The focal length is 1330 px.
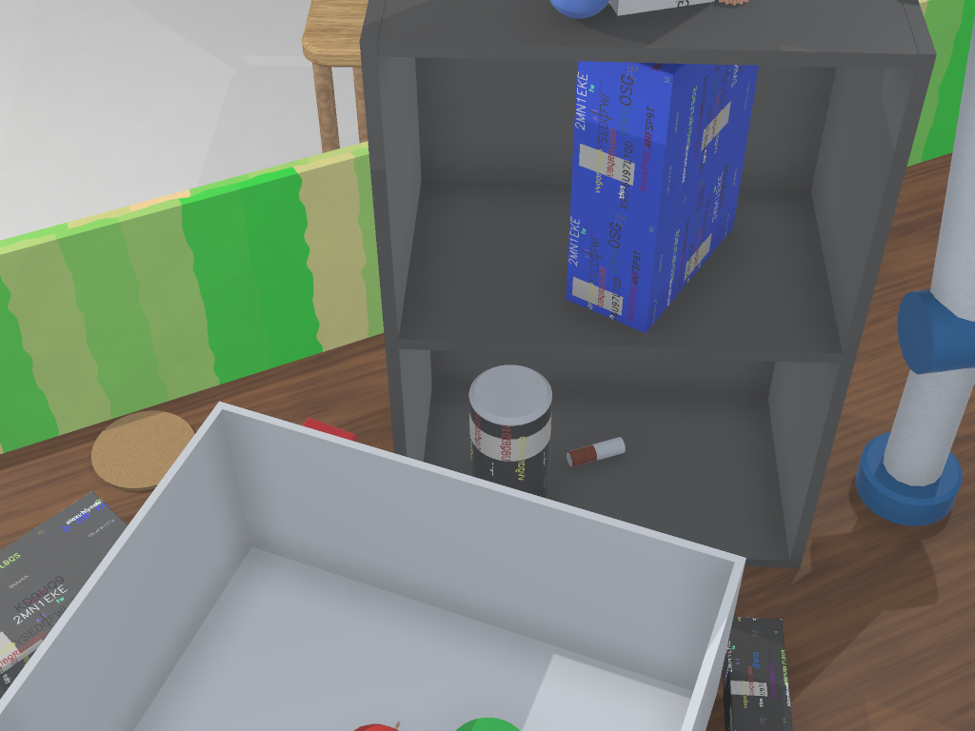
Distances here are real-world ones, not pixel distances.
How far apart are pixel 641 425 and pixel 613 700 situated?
0.276 meters

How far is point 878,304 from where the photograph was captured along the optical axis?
4.317 feet

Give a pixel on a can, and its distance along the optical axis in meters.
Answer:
(511, 428), 1.034 meters

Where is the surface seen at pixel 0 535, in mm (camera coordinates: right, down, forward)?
(-409, 143, 1119)

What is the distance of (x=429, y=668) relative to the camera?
1022 millimetres

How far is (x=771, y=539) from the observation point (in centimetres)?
109.9

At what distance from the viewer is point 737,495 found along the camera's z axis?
113.2 centimetres

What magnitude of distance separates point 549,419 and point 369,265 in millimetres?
374

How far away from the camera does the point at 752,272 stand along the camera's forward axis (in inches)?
38.47

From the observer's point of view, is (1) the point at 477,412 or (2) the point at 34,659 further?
(1) the point at 477,412

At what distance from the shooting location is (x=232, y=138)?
258.3 centimetres

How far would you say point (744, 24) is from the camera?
774 mm

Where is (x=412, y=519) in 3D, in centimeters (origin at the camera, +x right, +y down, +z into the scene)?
(-5.6, 11.4, 99.1)

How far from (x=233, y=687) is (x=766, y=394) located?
534 millimetres

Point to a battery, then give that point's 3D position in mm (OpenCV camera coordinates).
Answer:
(595, 452), at (93, 75, 1151)

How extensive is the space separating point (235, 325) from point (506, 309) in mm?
467

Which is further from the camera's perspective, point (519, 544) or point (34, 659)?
point (519, 544)

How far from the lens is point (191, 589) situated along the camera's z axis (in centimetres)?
101.7

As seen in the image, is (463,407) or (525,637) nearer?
(525,637)
